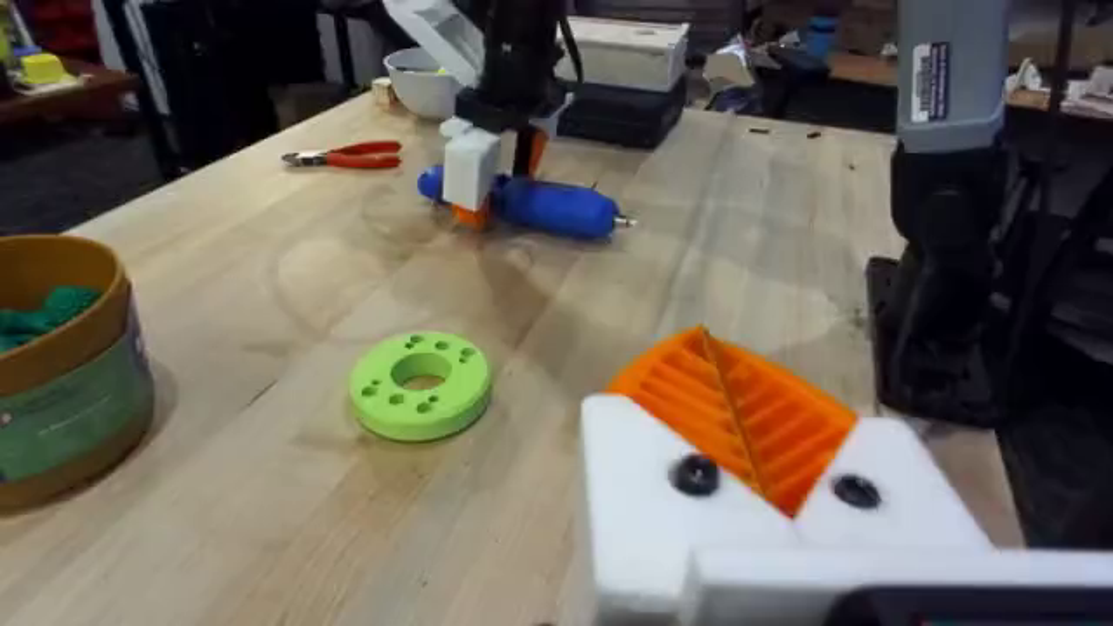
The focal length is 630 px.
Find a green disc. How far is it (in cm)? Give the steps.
Pixel: (419, 385)
Edge pixels: (350, 386), (489, 386)
Span in pixels = 489 - 350 = 139 px
Real span ≈ 8.5 cm
Distance from the camera = focal length * real span / span in pixels = 630 * 8.5 / 139 = 38.5 cm
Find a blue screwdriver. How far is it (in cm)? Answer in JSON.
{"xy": [550, 207], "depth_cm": 57.5}
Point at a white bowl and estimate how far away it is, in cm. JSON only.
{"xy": [426, 89], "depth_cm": 79.8}
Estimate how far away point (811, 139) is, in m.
0.836
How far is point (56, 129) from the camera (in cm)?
333.8
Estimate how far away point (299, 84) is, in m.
2.389
